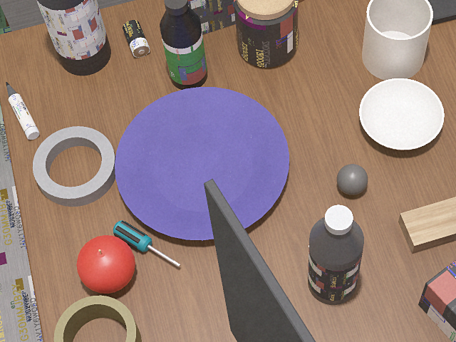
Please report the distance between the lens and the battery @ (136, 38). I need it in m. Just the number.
1.32
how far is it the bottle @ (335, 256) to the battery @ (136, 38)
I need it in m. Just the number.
0.48
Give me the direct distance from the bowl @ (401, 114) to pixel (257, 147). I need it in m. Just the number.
0.20
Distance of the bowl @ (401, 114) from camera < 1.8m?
yes
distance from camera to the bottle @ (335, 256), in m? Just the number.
1.02
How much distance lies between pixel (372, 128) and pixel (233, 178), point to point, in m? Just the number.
0.20
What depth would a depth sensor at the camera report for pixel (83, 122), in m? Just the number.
1.29
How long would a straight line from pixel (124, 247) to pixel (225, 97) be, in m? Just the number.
0.27
